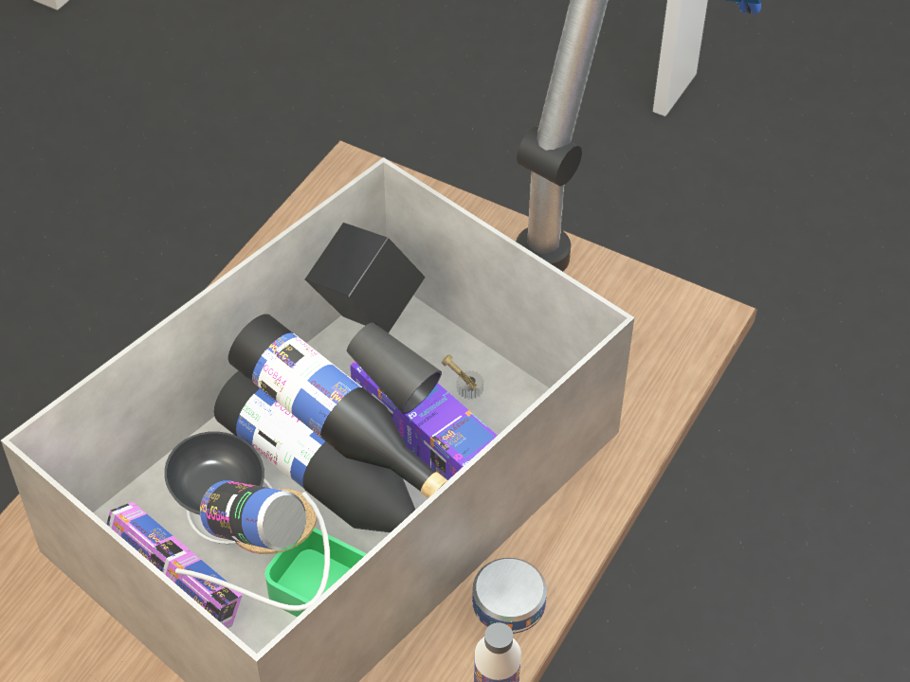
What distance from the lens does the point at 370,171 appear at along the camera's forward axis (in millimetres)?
2009

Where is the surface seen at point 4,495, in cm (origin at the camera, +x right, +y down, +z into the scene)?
(-79.4, 27.3, 282.9)

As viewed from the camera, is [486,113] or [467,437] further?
[486,113]

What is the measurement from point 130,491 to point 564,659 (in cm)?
94.5

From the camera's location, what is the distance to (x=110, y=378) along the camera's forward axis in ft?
5.967

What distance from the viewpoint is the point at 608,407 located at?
1.945 m

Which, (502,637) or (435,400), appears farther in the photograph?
(435,400)

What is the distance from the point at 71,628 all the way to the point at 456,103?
1.923m

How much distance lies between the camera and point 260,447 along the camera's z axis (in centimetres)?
193.7

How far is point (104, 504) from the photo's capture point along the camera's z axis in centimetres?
194.4

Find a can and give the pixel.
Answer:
(509, 594)

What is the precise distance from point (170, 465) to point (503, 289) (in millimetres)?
462

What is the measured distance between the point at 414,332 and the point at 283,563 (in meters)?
0.400

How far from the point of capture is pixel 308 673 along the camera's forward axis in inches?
65.95

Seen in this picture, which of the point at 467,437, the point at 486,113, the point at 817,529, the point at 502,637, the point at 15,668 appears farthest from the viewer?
the point at 486,113

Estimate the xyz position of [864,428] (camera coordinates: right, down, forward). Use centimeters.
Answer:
(74.8, 16.0, 293.6)

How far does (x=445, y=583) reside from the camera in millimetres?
1838

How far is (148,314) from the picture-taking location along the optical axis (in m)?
3.105

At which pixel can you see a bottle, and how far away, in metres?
(497,655), 1.695 metres
